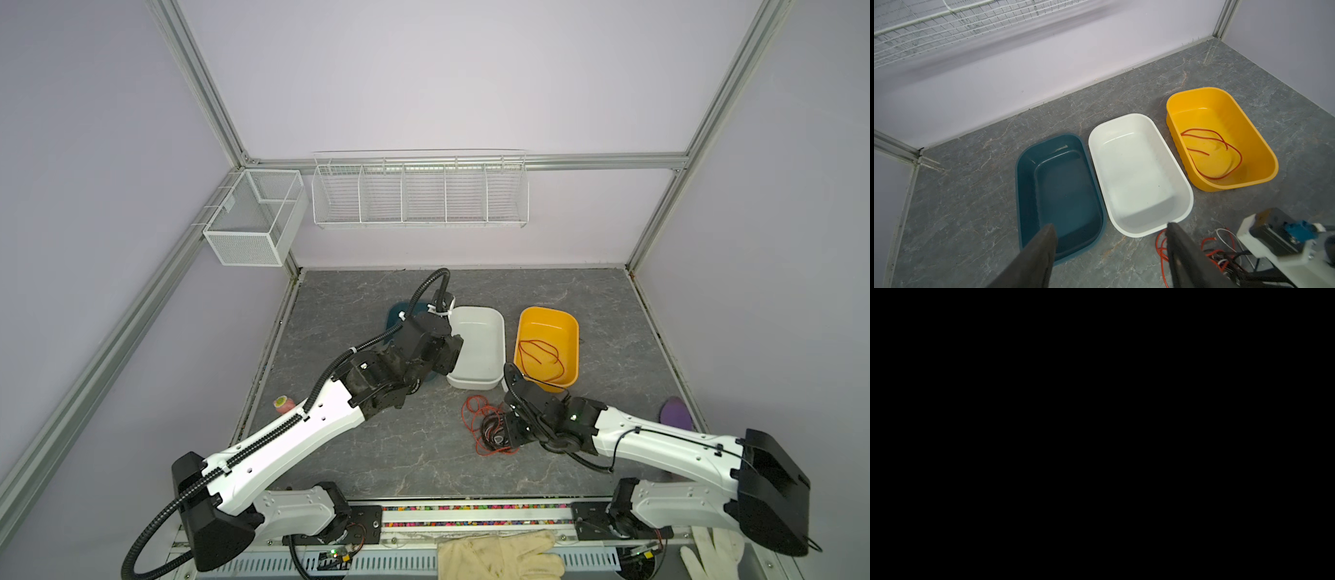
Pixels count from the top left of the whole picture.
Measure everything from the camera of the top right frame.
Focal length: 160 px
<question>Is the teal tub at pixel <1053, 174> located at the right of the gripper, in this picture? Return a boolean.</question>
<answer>false</answer>
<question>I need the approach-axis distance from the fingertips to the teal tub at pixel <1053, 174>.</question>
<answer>about 27.8 cm</answer>
